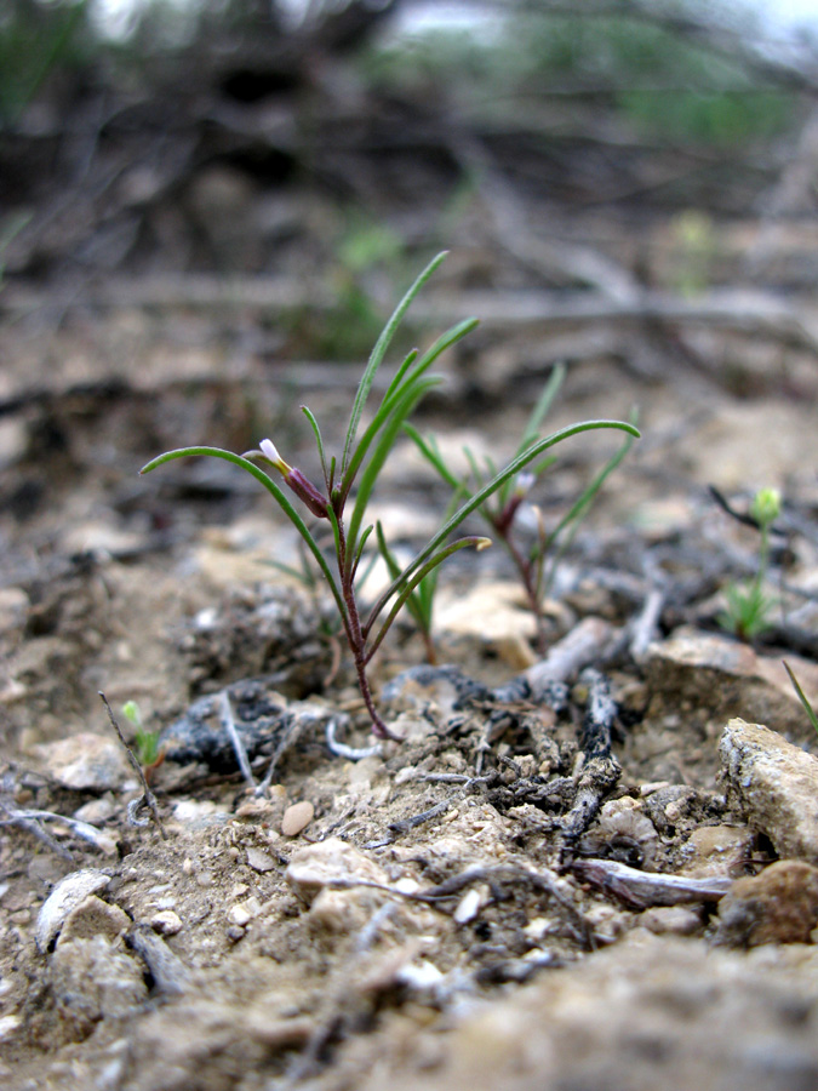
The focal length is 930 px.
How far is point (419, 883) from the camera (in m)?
0.098
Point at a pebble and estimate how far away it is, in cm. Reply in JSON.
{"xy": [93, 984], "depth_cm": 9.4}
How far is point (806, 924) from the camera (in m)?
0.090
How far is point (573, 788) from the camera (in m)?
0.110
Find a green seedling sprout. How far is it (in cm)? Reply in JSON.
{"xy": [360, 486], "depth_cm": 10.2}
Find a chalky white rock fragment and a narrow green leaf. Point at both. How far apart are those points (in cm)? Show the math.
Chalky white rock fragment: at (66, 903), depth ≈ 10.4 cm
Narrow green leaf: at (486, 493), depth ≈ 10.6 cm
Gap across the image ≈ 6.6 cm
Depth gap = 10.6 - 10.4 = 0.2 cm
Distance = √(gap across the image² + depth gap²) = √(6.6² + 0.2²) = 6.6 cm
